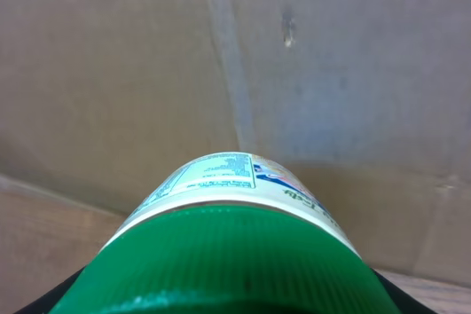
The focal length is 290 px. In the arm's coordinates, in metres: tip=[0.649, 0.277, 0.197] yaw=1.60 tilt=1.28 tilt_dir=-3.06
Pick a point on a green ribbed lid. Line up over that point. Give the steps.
Green ribbed lid: at (234, 255)
Going straight down, the gripper lands at: (231, 262)
Error right in the image ≈ 0.008 m
Error up in the image ≈ -0.018 m (measured in the arm's xy plane; from this camera angle, the point appears above the landing spot)
Image right, in the arm's axes = (cos(yaw), sin(yaw)) = (cos(1.60), sin(1.60)) = (-0.029, 1.000)
Image up, in the arm's axes = (-sin(yaw), cos(yaw)) = (-1.000, -0.029)
Move = error right · image right + error up · image up = 0.008 · (-0.029, 1.000) + (-0.018) · (-1.000, -0.029) = (0.018, 0.009) m
Target = tip + move = (0.649, 0.277) + (0.018, 0.009) = (0.667, 0.286) m
Length of the move = √(0.018² + 0.009²) = 0.02012 m
Already lined up (within 0.02 m)? 0.02012 ≥ 0.02, so no
